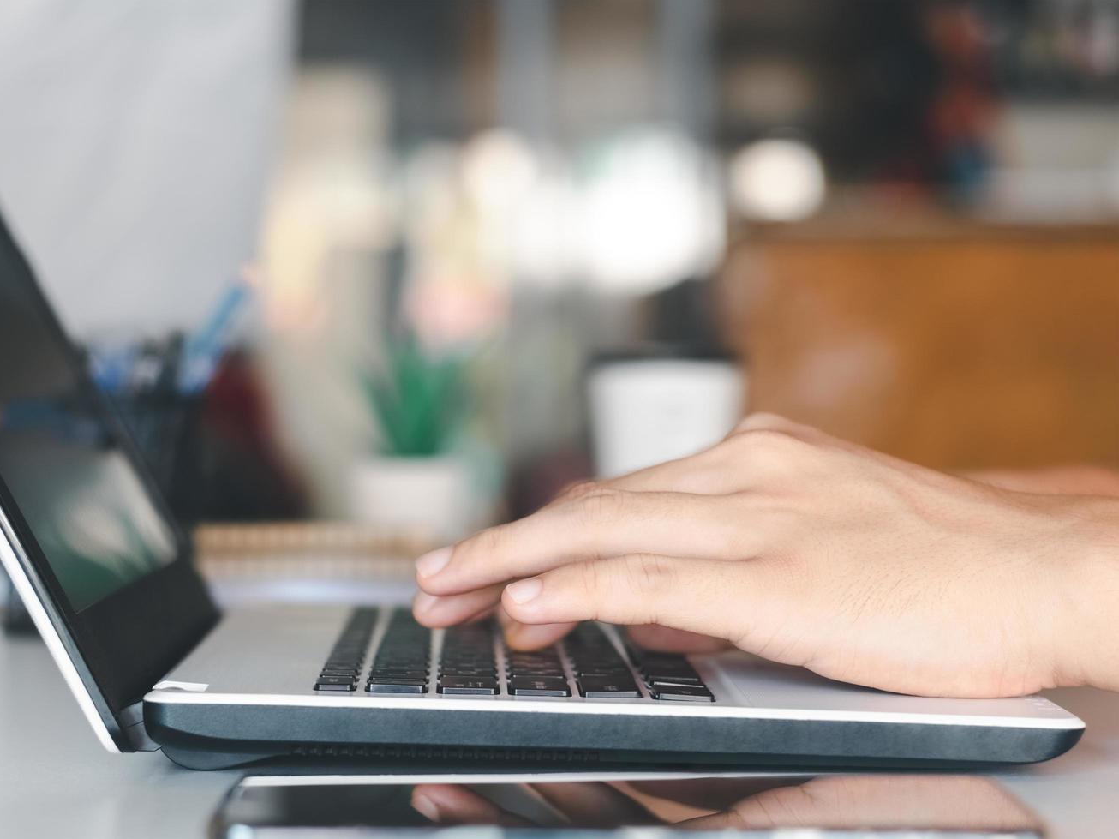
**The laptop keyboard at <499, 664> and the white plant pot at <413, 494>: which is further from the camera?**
the white plant pot

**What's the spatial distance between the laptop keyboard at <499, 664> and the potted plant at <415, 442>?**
about 44.1 cm

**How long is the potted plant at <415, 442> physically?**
about 10.8 cm

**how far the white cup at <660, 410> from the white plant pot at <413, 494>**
about 16.3 cm

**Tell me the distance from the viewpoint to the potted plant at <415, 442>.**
about 98.7 cm

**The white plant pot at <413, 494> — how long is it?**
about 6.7 cm

